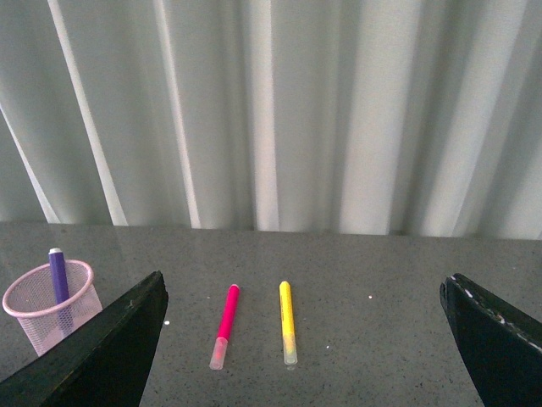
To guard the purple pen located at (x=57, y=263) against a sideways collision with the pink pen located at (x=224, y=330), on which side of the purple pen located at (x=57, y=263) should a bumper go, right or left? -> right
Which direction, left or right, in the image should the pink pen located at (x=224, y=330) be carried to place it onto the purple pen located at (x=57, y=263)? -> left
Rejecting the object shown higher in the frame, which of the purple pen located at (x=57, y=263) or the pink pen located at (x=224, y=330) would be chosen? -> the pink pen
